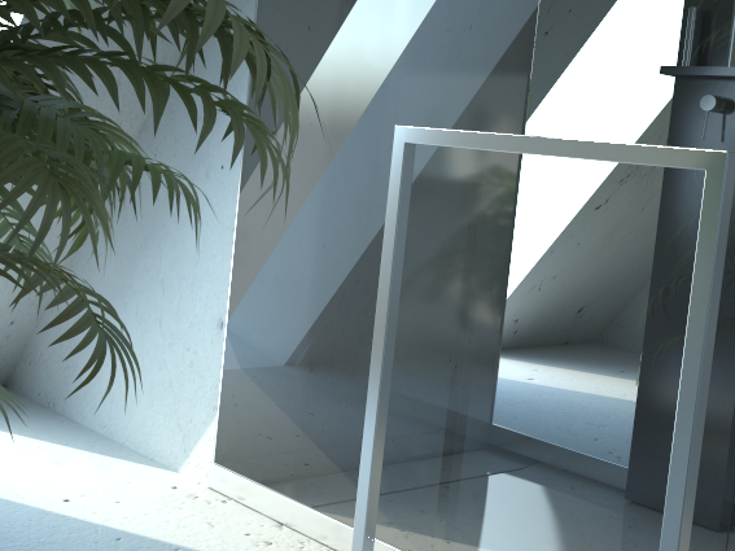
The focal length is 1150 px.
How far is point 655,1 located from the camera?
1841mm

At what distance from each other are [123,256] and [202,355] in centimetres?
41

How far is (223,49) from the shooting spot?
0.98 meters

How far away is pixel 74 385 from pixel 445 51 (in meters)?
1.51

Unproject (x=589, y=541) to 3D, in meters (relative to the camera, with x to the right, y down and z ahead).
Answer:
(0.36, 0.43, 1.95)

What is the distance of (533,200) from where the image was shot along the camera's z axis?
201cm

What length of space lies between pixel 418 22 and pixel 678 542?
3.44 feet

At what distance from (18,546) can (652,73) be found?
4.67ft

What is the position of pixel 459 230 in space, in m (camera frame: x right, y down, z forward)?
(0.17, -0.08, 2.13)

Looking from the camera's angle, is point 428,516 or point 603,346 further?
point 428,516

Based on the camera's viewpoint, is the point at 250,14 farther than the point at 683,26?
Yes

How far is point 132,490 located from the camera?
8.43 feet

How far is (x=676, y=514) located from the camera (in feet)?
5.55

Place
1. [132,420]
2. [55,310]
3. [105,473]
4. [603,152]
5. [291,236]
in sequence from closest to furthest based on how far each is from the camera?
1. [603,152]
2. [291,236]
3. [105,473]
4. [132,420]
5. [55,310]

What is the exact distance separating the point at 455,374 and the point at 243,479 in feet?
2.20

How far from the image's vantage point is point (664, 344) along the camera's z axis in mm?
1843

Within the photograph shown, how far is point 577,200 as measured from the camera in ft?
6.39

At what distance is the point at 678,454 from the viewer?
1.69m

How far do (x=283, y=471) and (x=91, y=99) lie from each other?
3.25 ft

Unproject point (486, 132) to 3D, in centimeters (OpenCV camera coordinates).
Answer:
(20, -24, 192)

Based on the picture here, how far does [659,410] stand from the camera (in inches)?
72.9

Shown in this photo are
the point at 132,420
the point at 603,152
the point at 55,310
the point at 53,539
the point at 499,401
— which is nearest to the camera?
the point at 603,152

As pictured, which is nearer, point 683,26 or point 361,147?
point 683,26
